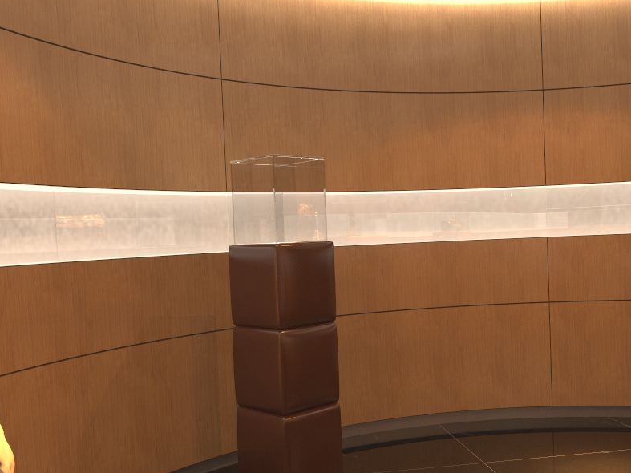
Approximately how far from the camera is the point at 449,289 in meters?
5.54

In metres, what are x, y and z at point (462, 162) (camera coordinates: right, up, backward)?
(1.15, 0.58, -5.56)

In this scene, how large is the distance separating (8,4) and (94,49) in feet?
1.88

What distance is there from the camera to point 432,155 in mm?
5516

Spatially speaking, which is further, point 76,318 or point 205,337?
point 205,337

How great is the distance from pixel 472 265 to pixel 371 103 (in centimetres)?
149

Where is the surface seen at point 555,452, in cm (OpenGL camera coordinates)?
(162, -146, -474)

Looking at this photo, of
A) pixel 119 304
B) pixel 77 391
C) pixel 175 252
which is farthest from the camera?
pixel 175 252

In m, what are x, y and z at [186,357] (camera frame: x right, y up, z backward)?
(-0.82, -0.77, -4.51)

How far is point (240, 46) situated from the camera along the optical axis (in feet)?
16.0

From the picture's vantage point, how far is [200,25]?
15.3 feet

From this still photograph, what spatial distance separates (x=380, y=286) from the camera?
5394 millimetres

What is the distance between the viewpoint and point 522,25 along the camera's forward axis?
219 inches

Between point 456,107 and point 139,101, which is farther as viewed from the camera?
point 456,107

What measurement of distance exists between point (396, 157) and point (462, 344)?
1.55 m

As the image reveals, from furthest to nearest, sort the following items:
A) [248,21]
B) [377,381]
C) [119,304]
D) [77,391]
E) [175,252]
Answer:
[377,381] → [248,21] → [175,252] → [119,304] → [77,391]

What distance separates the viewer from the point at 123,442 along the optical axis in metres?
4.10

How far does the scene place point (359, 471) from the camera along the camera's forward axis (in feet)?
14.9

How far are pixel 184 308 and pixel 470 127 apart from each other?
8.65 ft

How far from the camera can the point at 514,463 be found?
455 centimetres

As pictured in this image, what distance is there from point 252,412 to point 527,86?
331cm

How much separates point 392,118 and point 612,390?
273 cm

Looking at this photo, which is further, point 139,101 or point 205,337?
point 205,337
